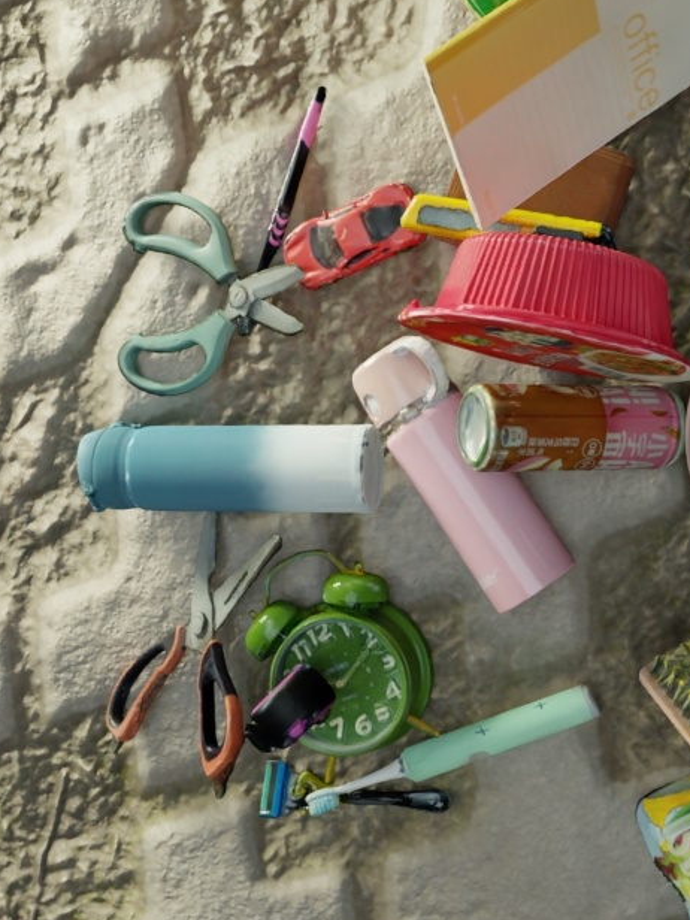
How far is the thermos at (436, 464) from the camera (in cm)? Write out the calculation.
Edge pixels: (378, 350), (538, 592)
Real size across the line of sight ≈ 20.1 cm
Apparent size = √((538 − 378)² + (592 − 350)²) = 290 px
Focal length ≈ 1370 px
Depth = focal length × real size ÷ apparent size = 1370 × 20.1 ÷ 290 = 95.0 cm
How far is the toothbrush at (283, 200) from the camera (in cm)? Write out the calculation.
Edge pixels: (322, 86), (244, 335)
Real size across the line of sight ≈ 18.9 cm
Apparent size = √((322 − 244)² + (335 − 86)²) = 261 px
Depth = focal length × real size ÷ apparent size = 1370 × 18.9 ÷ 261 = 99.2 cm
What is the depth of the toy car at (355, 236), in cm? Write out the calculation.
Edge pixels: (283, 257), (412, 198)
Real size across the line of sight ≈ 10.1 cm
Apparent size = √((412 − 283)² + (257 − 198)²) = 142 px
Depth = focal length × real size ÷ apparent size = 1370 × 10.1 ÷ 142 = 97.4 cm
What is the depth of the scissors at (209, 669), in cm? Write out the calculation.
Edge pixels: (208, 512), (117, 751)
Real size across the line of sight ≈ 18.7 cm
Apparent size = √((208 − 117)² + (751 − 512)²) = 256 px
Depth = focal length × real size ÷ apparent size = 1370 × 18.7 ÷ 256 = 100.1 cm
